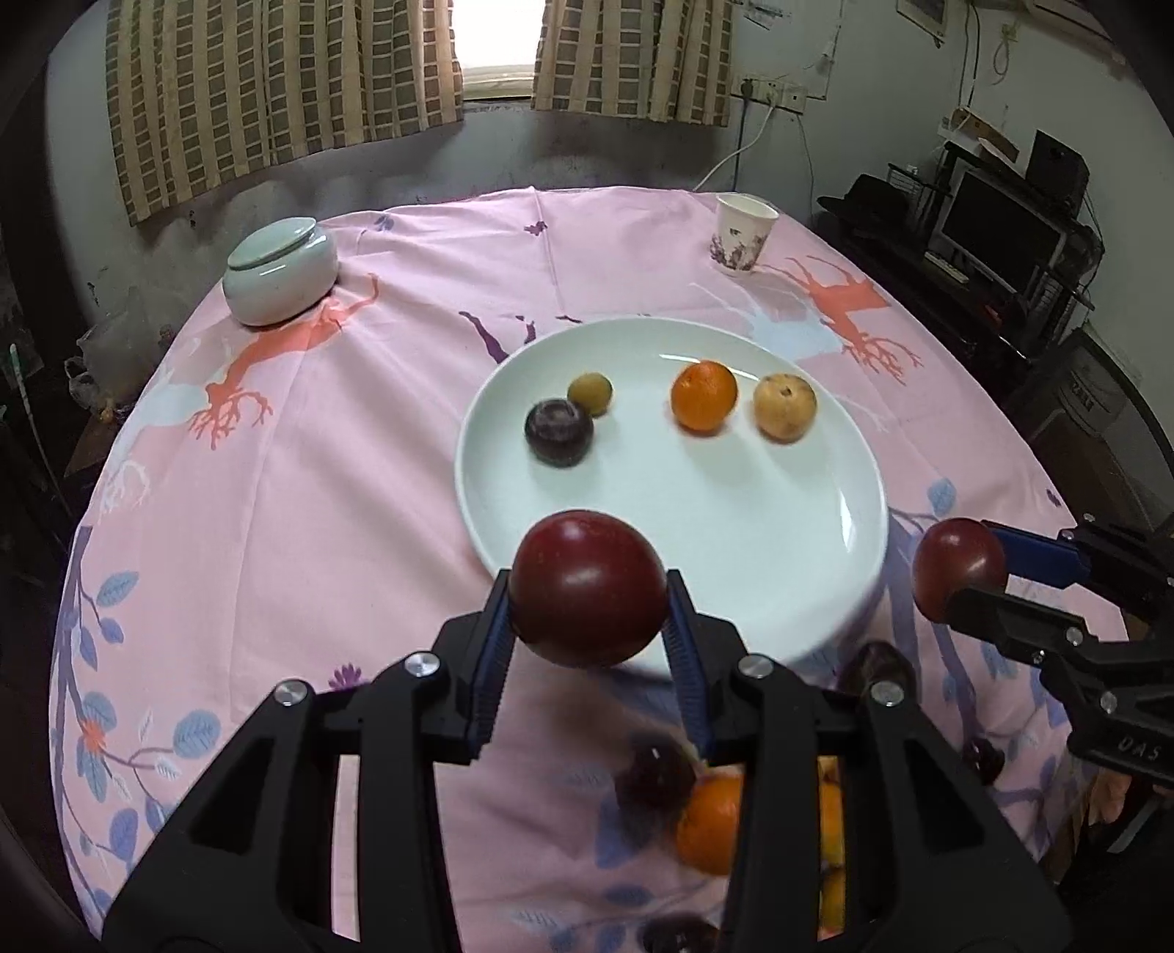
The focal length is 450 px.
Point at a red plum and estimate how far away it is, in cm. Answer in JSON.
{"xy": [588, 587], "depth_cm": 9.5}
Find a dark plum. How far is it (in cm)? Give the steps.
Position in the image: (560, 433)
Endpoints: (559, 398), (559, 468)
Size in the image = 468 - 398 = 70 px
Actual size ~ 4.2 cm
Depth = focal length * actual size / size in the image = 450 * 4.2 / 70 = 27.0 cm
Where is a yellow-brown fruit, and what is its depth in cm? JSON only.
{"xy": [786, 407], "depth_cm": 27.3}
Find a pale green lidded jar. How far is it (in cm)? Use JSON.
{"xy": [281, 272], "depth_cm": 34.0}
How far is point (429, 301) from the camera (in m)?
0.378
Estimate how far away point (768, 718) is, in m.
0.062
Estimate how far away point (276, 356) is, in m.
0.337
